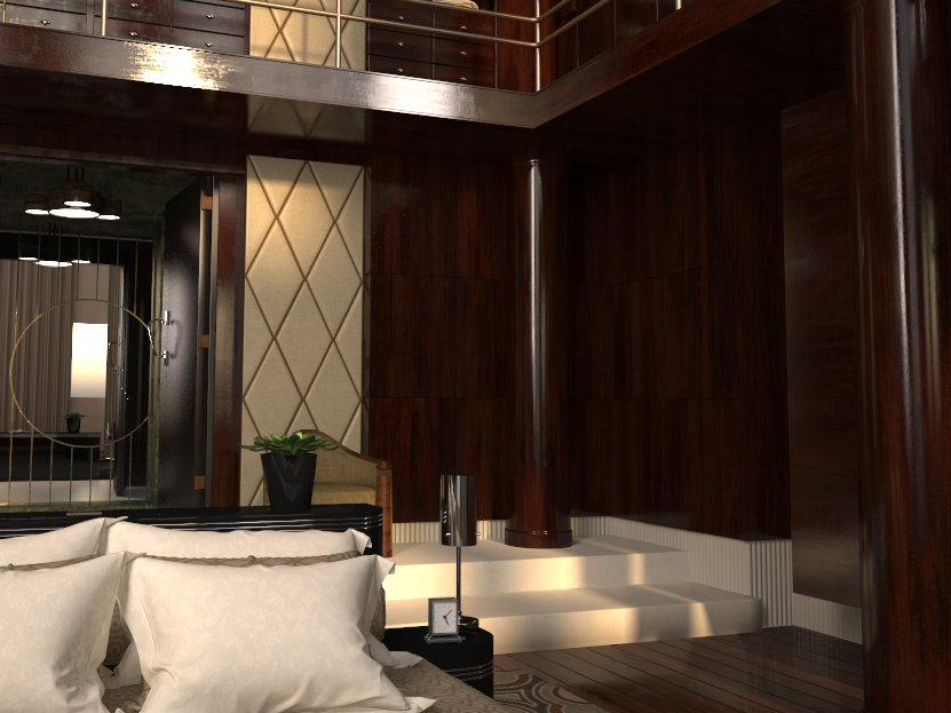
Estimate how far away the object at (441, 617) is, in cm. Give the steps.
Opposite edges: (443, 597), (443, 643)
Actual size ≈ 11.0 cm
Size in the image = 643 − 597 = 46 px
Focal length ≈ 1010 px
Distance from the camera = focal length × actual size / size in the image = 1010 × 11.0 / 46 = 241.5 cm
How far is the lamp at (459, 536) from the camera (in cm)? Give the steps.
Opposite edges: (458, 474), (460, 630)
Actual size ≈ 40.3 cm
Size in the image = √((460 − 458)² + (630 − 474)²) = 156 px
Distance from the camera = focal length × actual size / size in the image = 1010 × 40.3 / 156 = 260.9 cm
